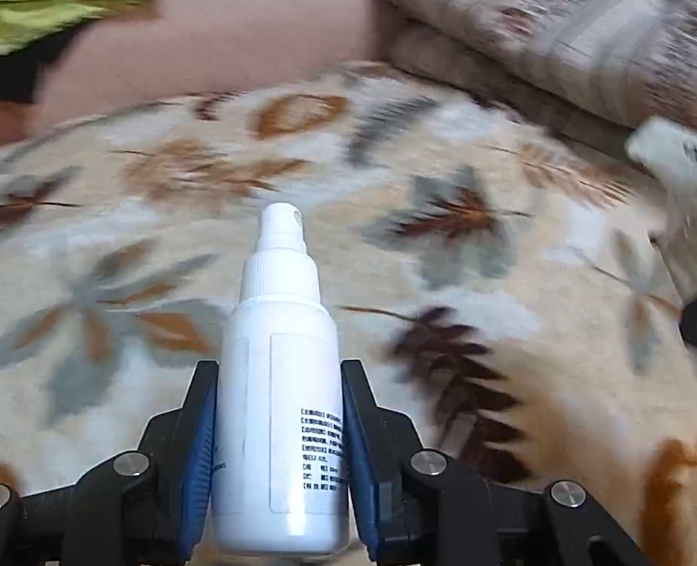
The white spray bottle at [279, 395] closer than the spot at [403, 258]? yes
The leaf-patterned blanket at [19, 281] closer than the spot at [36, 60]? yes
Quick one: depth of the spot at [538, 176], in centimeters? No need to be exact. I'd estimate 42cm.
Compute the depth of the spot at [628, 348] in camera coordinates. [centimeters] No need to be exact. Looks like 25cm.
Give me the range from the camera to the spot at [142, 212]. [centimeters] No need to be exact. It's about 32cm away.
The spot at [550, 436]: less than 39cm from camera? yes
